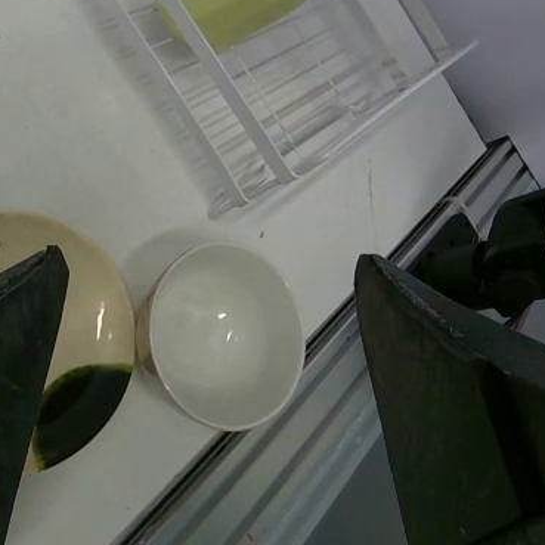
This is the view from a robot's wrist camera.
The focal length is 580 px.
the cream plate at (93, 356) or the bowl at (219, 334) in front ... the cream plate
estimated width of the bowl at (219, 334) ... 12 cm
